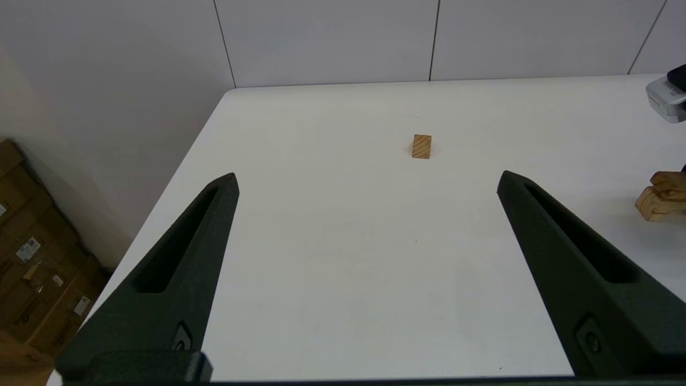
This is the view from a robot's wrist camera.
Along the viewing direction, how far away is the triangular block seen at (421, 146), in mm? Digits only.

497

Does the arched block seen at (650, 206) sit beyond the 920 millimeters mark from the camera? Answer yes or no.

No

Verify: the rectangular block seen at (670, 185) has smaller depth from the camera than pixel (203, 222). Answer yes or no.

No

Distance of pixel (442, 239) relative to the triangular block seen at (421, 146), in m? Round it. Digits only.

0.17

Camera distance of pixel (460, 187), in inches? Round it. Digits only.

18

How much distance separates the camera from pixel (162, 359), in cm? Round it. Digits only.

6

